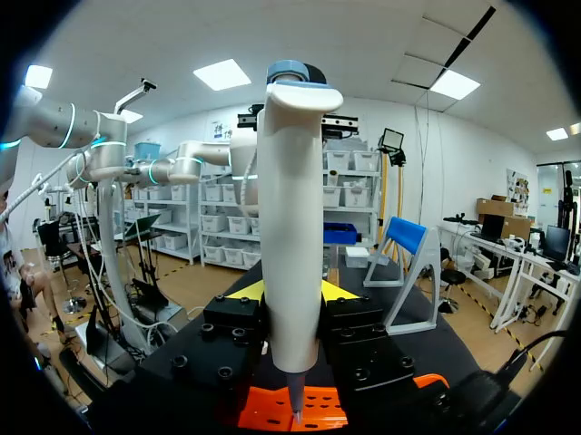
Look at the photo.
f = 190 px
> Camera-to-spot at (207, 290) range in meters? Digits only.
1.89
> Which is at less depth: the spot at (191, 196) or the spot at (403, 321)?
spot at (403, 321)
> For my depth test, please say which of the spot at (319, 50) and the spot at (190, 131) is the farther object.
spot at (190, 131)
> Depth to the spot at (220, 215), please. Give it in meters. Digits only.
2.54
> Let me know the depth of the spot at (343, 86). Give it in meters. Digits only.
2.20
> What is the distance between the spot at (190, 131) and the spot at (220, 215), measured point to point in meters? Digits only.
1.89
